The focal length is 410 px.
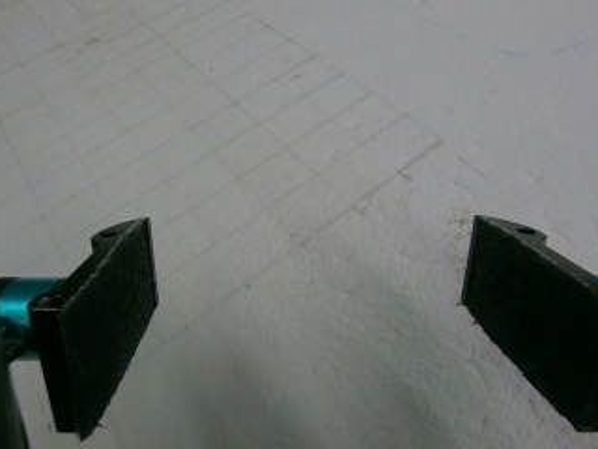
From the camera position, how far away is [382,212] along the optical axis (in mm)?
148

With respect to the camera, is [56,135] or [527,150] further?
[56,135]

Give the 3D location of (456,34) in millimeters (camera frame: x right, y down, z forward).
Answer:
(76, -92, 202)

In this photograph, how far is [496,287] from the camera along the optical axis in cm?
9.1

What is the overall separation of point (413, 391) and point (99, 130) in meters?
0.169

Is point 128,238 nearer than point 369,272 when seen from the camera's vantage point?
Yes

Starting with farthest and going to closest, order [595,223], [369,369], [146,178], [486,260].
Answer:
[146,178], [595,223], [369,369], [486,260]

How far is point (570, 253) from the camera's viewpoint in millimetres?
135

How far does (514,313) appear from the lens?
8.5 centimetres

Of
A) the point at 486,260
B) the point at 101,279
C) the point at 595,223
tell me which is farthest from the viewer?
the point at 595,223

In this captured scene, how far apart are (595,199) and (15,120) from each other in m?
0.250

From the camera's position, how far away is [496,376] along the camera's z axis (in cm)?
11.5

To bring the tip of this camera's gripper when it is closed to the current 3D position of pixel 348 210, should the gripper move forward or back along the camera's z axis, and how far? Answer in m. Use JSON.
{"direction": "forward", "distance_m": 0.036}

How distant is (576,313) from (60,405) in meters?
0.085

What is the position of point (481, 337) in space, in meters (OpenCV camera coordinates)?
(0.052, 0.033, 0.121)

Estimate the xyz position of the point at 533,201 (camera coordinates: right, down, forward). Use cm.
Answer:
(8.1, -0.8, 14.6)

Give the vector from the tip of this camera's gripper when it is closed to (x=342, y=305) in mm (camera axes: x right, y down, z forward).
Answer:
(14, 19, 16)

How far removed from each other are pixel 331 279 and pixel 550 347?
68 mm

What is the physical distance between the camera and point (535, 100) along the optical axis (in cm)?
17.3

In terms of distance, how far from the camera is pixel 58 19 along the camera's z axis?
24.4 centimetres

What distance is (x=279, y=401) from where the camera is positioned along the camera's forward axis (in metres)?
0.114

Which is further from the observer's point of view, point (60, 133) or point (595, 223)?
point (60, 133)

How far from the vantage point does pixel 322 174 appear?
15.9cm

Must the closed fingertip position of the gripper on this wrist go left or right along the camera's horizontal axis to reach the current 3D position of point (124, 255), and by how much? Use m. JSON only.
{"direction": "left", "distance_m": 0.036}

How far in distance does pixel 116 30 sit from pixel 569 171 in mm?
237

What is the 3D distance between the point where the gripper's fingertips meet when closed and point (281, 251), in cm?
2.9

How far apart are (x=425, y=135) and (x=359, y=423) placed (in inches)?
4.36
